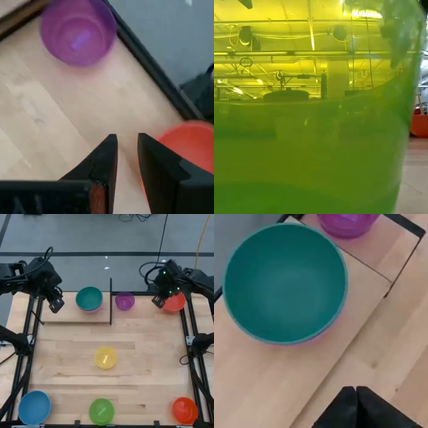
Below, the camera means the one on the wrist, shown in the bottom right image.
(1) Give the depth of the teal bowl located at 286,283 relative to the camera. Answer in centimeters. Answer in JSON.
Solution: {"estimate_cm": 40.7}
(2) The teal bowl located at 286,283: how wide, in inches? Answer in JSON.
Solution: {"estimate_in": 6.1}
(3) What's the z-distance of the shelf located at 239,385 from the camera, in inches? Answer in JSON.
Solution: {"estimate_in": 16.2}
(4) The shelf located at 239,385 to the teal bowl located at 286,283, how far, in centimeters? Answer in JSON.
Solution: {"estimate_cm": 15.6}
